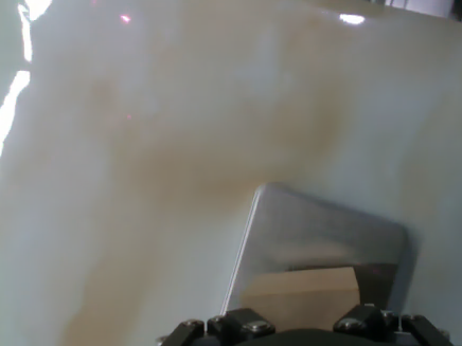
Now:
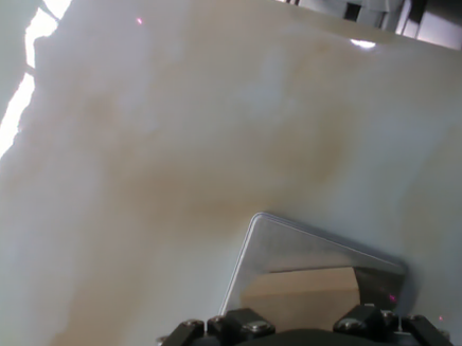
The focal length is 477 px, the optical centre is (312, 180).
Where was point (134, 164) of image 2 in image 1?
[135, 148]
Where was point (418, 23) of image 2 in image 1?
out of view
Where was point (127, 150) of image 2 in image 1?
[128, 135]
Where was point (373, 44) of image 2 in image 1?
[364, 18]
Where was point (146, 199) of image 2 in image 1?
[150, 182]
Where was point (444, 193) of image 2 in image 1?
[439, 158]
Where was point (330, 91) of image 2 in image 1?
[323, 66]
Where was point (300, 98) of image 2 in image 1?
[295, 75]
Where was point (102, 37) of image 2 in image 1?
[94, 24]
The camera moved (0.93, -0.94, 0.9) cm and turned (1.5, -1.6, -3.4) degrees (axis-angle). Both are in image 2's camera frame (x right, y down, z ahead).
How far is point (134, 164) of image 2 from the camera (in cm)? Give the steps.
Same point in image 1: (135, 148)
Lens distortion: small
Corrected for the turn = (135, 148) rotated by (-1.5, 1.6, 3.4) degrees = (152, 151)
Parallax in x = 152 - 134 = 18 px
Pixels from centre = 152 - 312 = -160 px
Depth = (focal length × move right - pixels from centre × move ahead) / parallax = (477 × 0.93 - (-160) × 0.9) / 18 = (443.61 - (-144)) / 18 = 587.61 / 18 = 32.6 cm
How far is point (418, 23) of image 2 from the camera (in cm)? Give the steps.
Same point in image 1: out of view, so can't triangulate
Depth by eye ≈ 31.7 cm
